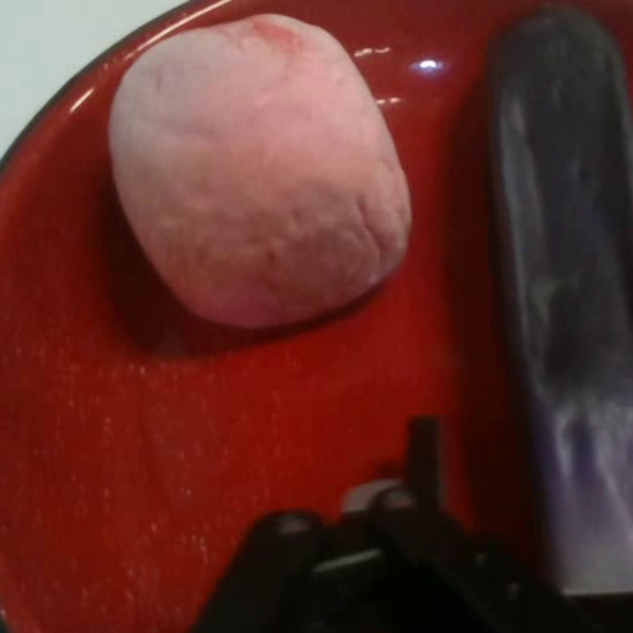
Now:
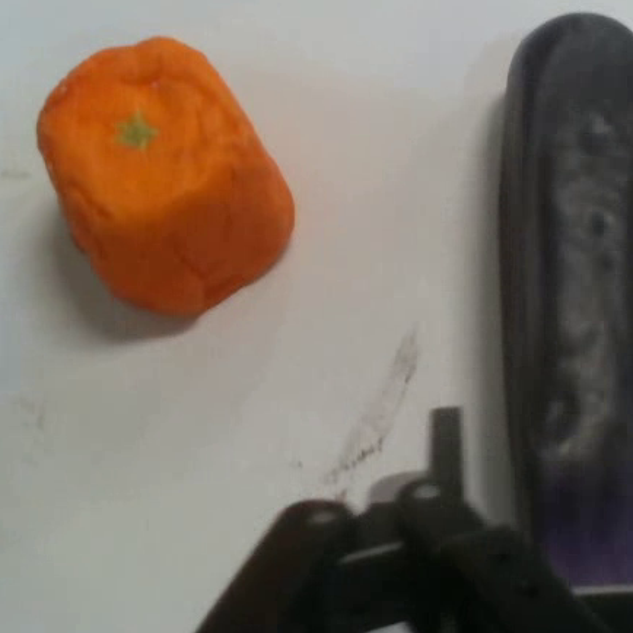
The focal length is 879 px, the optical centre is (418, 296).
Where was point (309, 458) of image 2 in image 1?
out of view
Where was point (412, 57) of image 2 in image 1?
out of view
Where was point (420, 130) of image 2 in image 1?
out of view
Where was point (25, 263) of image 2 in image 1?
out of view
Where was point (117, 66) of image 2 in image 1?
out of view
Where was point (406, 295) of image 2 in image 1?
out of view
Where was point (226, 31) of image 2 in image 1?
out of view
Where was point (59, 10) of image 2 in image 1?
out of view
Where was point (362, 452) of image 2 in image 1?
out of view
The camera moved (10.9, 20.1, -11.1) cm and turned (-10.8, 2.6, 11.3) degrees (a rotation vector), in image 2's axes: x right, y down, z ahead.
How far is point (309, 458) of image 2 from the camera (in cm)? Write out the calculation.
Same point in image 1: out of view, so can't triangulate
Depth ≈ 22.7 cm
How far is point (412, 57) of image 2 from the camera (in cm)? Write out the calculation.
Same point in image 1: out of view, so can't triangulate
Depth ≈ 27.9 cm
